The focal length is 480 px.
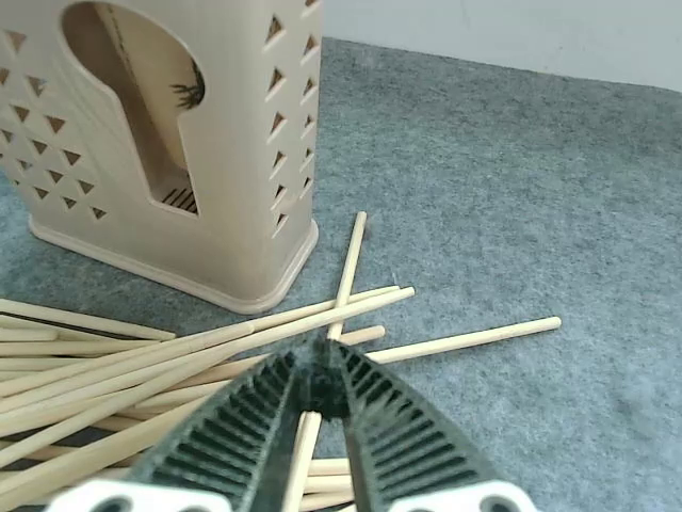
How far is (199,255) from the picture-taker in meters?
0.208

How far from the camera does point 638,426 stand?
0.204 metres

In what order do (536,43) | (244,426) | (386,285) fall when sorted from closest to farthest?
(244,426)
(386,285)
(536,43)

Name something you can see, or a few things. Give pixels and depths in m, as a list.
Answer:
- single chopstick [348, 257]: 0.244 m

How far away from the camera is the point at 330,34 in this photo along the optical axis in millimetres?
424

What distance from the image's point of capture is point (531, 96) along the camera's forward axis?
14.98 inches

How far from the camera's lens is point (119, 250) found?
0.229 meters

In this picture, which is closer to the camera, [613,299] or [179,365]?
[179,365]

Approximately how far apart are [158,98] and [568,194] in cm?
24.6

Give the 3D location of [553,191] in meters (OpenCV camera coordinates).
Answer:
(0.126, -0.041, 0.304)

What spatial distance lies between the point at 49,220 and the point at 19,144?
0.048m

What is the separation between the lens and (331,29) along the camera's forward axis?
0.421 meters

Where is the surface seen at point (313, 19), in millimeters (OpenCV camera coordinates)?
(-14, -82, 168)

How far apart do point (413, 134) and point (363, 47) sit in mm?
127

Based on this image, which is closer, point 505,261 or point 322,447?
point 322,447

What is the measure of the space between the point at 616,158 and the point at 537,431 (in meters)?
0.222

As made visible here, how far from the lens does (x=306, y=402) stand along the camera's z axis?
0.105 m

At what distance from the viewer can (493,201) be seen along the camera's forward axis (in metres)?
0.294
